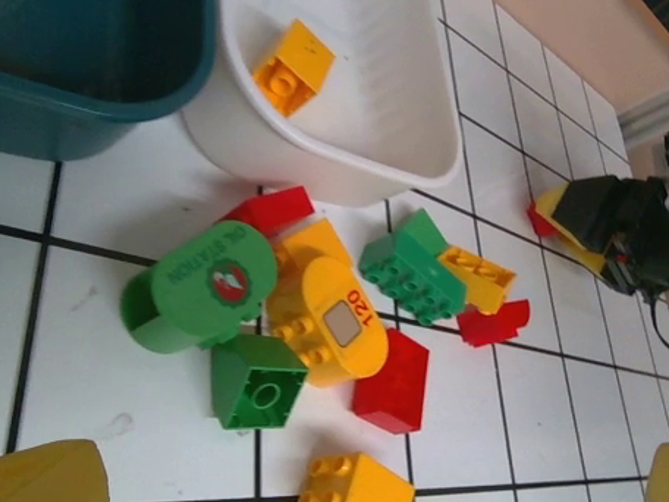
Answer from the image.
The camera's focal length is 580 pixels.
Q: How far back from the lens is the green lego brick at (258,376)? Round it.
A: 25 cm
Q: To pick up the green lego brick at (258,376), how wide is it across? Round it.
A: 4 cm
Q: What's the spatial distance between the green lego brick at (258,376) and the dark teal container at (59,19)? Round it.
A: 18 cm
